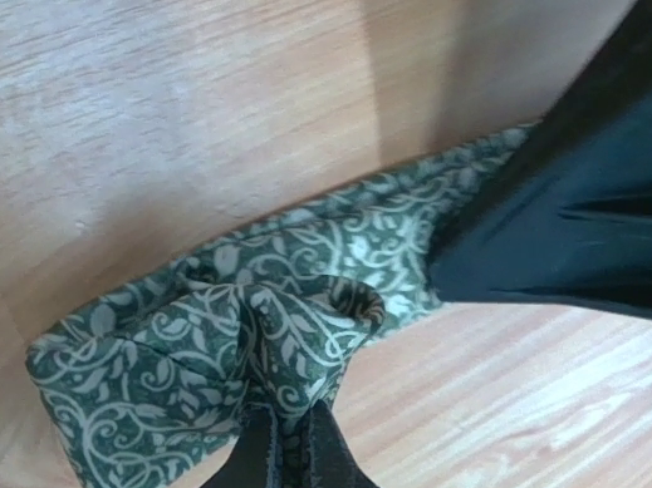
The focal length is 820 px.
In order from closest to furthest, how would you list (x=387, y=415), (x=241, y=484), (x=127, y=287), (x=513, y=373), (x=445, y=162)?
(x=241, y=484)
(x=127, y=287)
(x=445, y=162)
(x=387, y=415)
(x=513, y=373)

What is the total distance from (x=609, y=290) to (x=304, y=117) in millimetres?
73

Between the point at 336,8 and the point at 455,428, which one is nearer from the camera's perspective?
the point at 336,8

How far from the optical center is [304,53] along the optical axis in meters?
0.157

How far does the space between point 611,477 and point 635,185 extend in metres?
0.175

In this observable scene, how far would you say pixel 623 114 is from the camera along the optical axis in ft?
0.467

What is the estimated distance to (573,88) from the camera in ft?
0.530

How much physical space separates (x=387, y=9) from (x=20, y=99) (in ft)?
0.242

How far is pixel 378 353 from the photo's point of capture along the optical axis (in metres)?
0.197

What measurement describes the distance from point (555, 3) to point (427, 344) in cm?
8.6

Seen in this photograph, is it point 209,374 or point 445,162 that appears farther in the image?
point 445,162

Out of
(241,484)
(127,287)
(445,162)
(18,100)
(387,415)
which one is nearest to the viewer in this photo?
(241,484)

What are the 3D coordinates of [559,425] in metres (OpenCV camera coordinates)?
(0.075, 0.059, 0.260)

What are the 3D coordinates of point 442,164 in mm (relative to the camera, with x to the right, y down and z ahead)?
(26, -17, 185)

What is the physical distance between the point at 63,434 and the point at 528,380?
0.146 meters

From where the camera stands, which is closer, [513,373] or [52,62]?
[52,62]

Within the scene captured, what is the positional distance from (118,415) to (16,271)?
0.030 metres

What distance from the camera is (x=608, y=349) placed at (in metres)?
0.261

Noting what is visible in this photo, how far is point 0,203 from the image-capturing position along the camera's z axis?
13.2 centimetres

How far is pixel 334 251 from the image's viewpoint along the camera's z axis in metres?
0.168

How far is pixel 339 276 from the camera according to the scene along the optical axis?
0.167 m

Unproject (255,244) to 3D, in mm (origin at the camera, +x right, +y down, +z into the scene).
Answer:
(-14, 0, 159)

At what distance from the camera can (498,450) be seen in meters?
0.243
